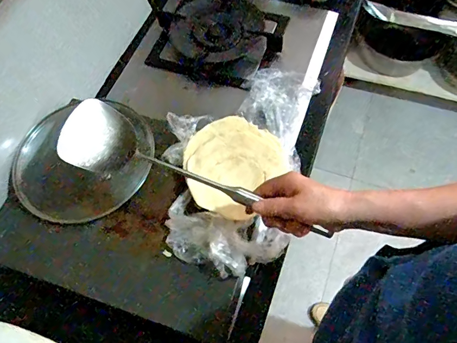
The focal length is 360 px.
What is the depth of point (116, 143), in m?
0.46
